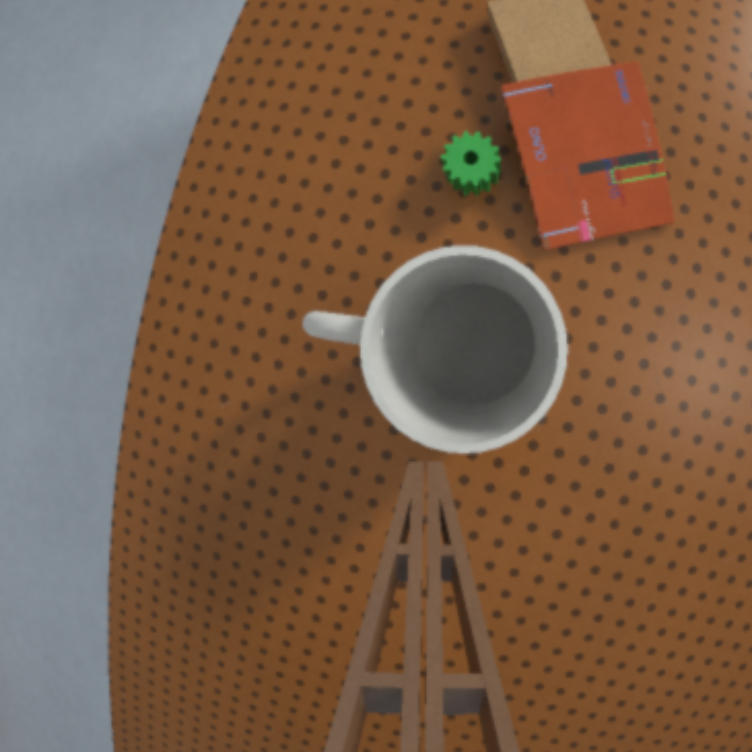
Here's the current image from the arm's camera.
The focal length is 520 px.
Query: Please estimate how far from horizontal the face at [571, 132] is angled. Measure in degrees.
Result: 17
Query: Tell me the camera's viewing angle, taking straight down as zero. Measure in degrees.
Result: 14
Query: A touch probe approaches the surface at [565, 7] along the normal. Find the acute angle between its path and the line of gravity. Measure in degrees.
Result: 0
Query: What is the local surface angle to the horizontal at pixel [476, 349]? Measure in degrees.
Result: 0
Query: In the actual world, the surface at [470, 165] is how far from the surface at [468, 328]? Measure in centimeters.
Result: 8.4
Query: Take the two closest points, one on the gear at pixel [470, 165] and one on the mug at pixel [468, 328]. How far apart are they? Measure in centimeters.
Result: 4.5
